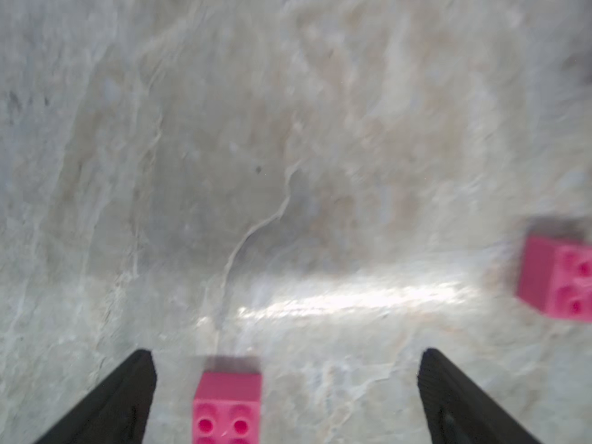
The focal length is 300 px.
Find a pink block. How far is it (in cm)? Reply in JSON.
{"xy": [226, 406], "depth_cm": 14.3}
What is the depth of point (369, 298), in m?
0.156
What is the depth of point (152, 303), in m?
0.156
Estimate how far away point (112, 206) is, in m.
0.151
